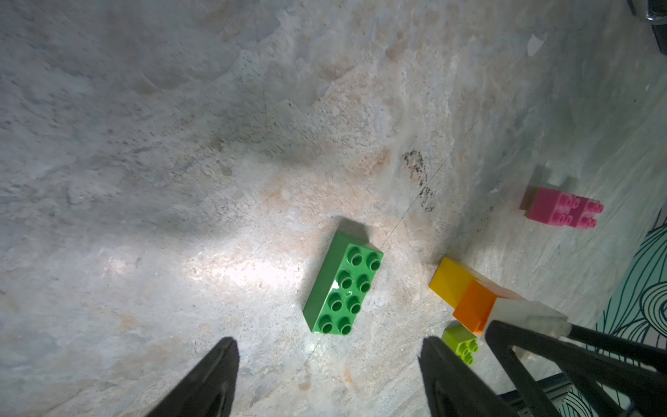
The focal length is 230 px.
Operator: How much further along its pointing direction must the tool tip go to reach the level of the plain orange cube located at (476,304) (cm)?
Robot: ~6.8 centimetres.
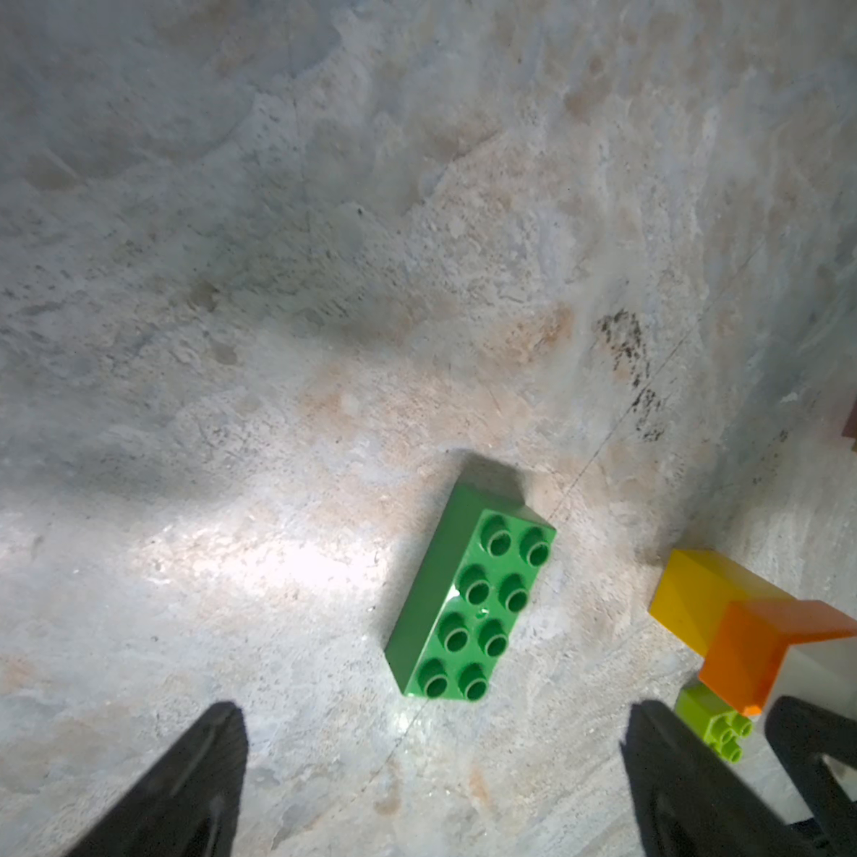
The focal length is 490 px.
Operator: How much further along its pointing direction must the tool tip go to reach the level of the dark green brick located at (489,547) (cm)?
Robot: ~5.5 centimetres.
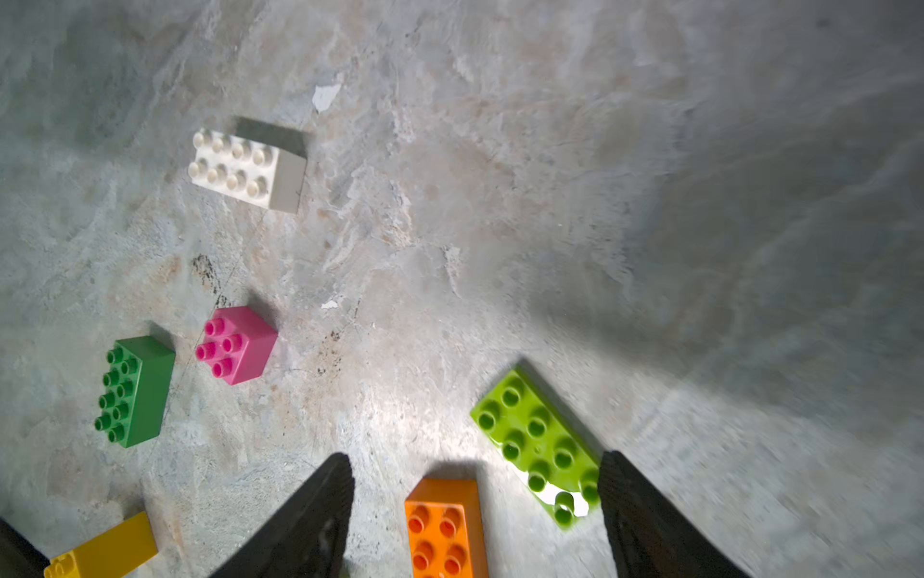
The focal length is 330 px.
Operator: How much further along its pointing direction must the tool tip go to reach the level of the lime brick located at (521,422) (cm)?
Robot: ~4.9 centimetres.
